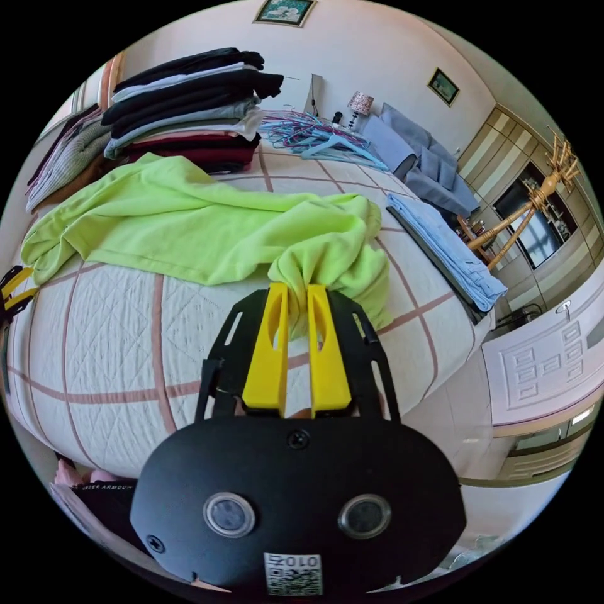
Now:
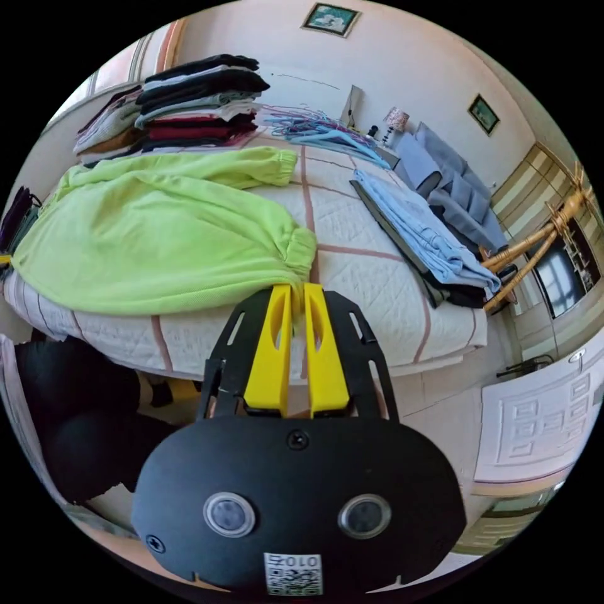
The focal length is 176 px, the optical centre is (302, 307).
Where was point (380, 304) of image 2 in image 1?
[456, 340]
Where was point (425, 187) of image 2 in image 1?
[401, 170]
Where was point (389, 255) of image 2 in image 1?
[448, 294]
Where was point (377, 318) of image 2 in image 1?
[456, 350]
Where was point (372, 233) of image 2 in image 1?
[433, 275]
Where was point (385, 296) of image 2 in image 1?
[457, 332]
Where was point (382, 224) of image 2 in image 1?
[436, 263]
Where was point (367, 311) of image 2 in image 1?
[453, 348]
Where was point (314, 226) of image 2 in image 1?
[408, 287]
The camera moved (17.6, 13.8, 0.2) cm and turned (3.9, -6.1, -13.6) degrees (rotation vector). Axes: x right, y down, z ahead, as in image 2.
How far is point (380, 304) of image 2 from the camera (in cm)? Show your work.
Same point in image 1: (456, 340)
Lens distortion: too large to triangulate
Depth ≈ 19.5 cm
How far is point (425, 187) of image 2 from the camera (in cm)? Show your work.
Same point in image 1: (401, 170)
Lens distortion: too large to triangulate
Depth ≈ 101.1 cm
